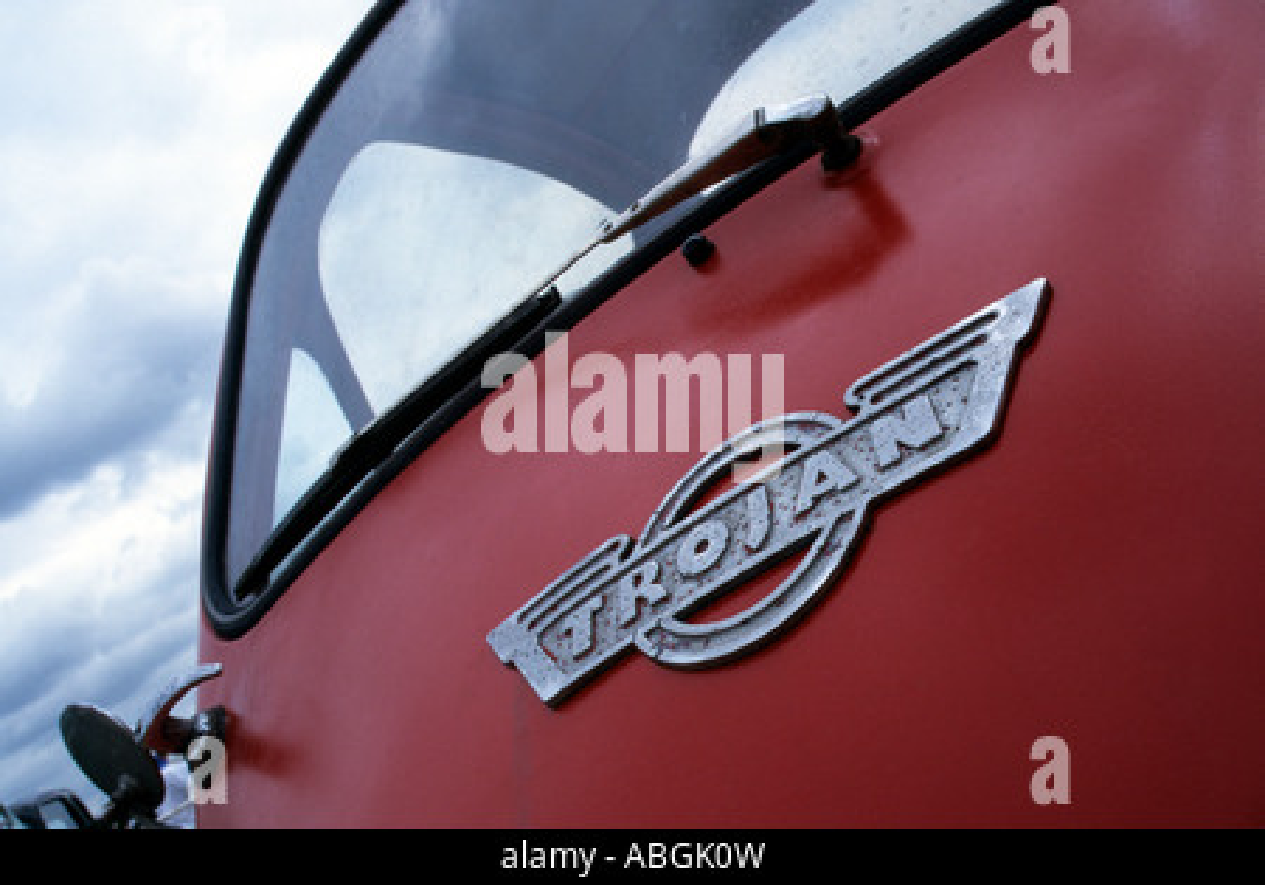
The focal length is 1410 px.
The chrome badge has a depth from the camera of 420 mm.
